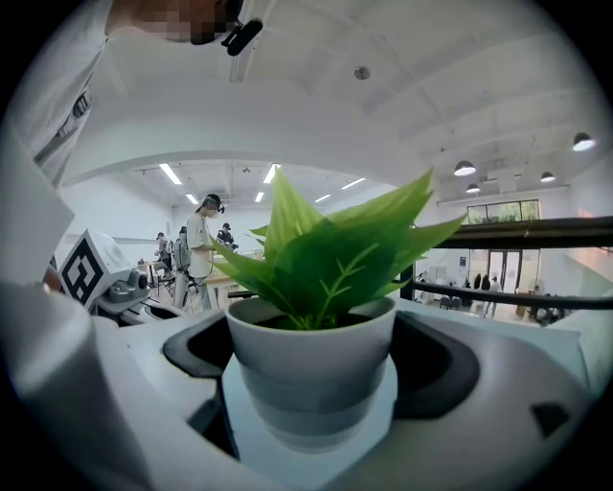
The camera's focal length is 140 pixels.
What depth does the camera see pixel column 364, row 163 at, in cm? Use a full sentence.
Relative to the camera, pixel column 364, row 163 sits at a depth of 262.1 cm.
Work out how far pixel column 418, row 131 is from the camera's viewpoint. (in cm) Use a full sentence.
Relative to the camera, pixel column 418, row 131 sits at a depth of 269.8 cm.
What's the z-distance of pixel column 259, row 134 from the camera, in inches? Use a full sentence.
Relative to the camera, pixel column 259, row 134 sits at a depth of 62.7 in.
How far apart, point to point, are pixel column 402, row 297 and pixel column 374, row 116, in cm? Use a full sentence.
The estimated distance from pixel column 374, row 116 to pixel column 402, row 297 is 378.4 cm.
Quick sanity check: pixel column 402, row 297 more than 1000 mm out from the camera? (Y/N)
N.
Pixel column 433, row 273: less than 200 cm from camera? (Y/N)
N.
